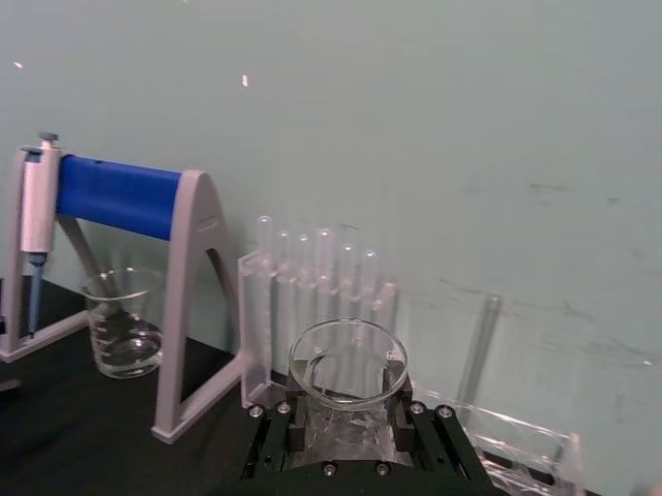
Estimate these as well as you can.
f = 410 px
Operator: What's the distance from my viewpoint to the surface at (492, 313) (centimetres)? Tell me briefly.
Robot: In this image, the depth of the surface at (492, 313) is roughly 38.2 cm.
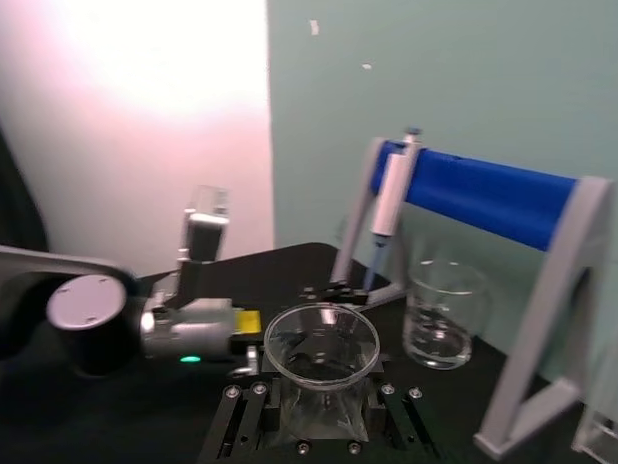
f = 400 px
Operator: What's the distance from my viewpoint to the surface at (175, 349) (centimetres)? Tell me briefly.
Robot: In this image, the depth of the surface at (175, 349) is roughly 34.1 cm.
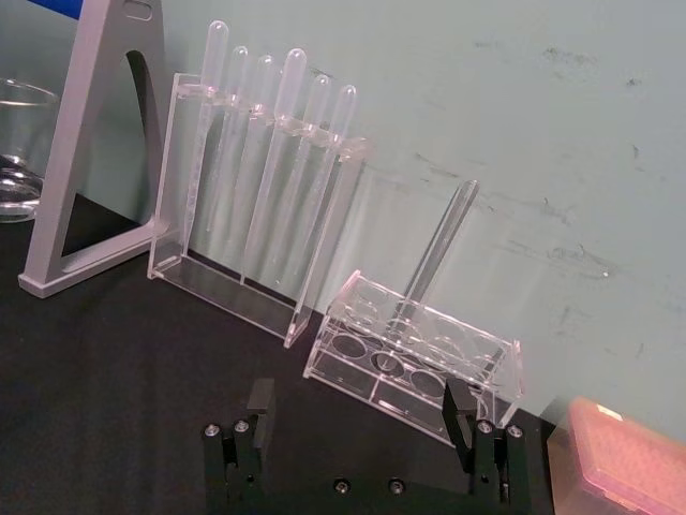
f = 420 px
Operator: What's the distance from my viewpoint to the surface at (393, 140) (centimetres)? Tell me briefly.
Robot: In this image, the depth of the surface at (393, 140) is roughly 35.5 cm.
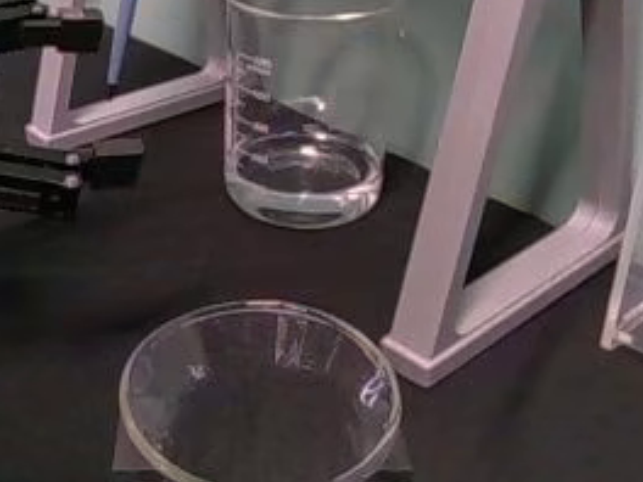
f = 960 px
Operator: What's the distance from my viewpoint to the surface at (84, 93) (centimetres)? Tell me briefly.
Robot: In this image, the depth of the surface at (84, 93) is roughly 64.0 cm.
